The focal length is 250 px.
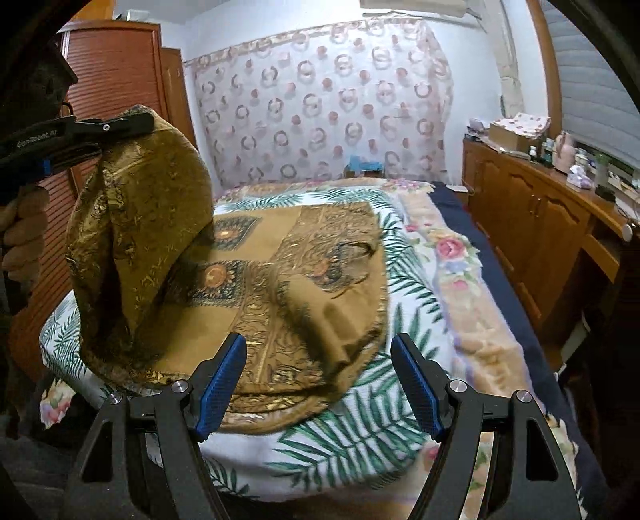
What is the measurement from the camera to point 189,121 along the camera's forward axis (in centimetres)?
178.3

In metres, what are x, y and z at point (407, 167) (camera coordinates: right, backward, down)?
(0.746, -1.894, -0.896)

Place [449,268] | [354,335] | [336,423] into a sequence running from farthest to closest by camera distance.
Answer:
[449,268] > [354,335] > [336,423]

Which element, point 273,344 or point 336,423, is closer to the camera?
point 336,423

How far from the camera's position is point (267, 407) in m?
0.151

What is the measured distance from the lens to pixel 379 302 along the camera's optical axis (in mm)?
205

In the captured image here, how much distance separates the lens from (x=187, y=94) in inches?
67.49

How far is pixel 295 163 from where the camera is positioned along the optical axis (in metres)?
2.064

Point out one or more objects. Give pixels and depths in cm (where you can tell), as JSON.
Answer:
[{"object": "sheet", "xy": [351, 436], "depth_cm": 12.9}, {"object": "wardrobe", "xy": [117, 71]}]

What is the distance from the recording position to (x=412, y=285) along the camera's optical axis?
229 mm

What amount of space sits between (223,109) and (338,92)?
1068mm

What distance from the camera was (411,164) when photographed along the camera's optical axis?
6.143 feet

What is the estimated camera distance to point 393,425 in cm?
13.0

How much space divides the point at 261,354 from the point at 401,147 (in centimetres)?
210.8

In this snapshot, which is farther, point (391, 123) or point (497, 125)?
point (391, 123)

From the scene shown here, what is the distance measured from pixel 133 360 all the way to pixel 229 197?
1.323 meters

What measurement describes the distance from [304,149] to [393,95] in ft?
3.009

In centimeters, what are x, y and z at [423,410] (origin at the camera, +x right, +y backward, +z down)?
(3.6, -7.2, 4.8)
